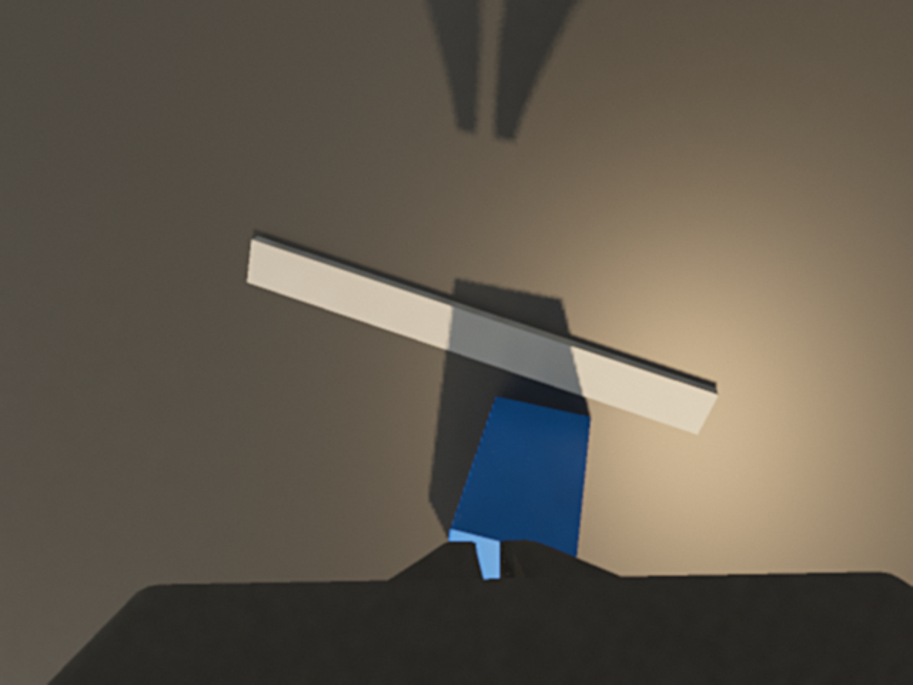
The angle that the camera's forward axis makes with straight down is 30 degrees.
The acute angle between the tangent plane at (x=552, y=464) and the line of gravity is 0 degrees.
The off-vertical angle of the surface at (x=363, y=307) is 90 degrees.
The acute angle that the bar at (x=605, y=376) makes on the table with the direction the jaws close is 14 degrees.
